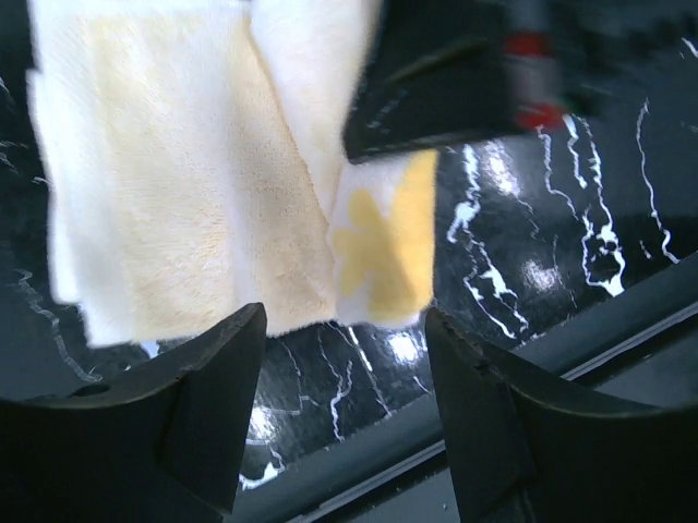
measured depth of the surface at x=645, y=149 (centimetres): 21.6
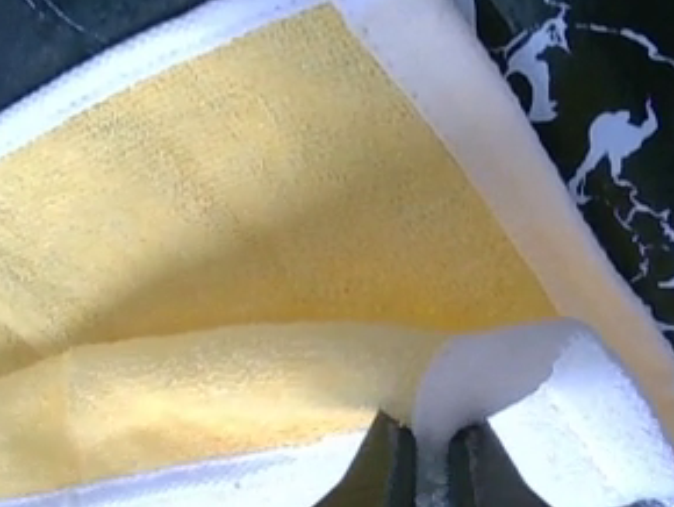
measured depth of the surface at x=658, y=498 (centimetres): 20.8
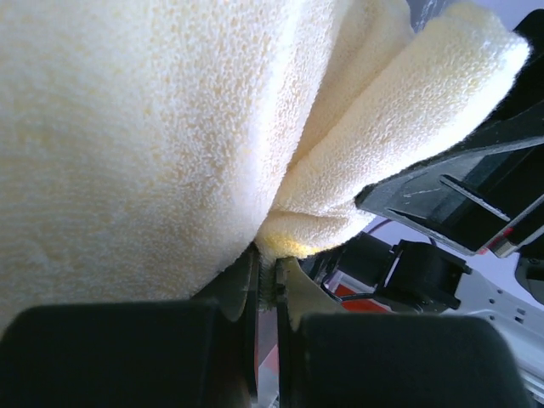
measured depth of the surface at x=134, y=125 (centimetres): 6.9
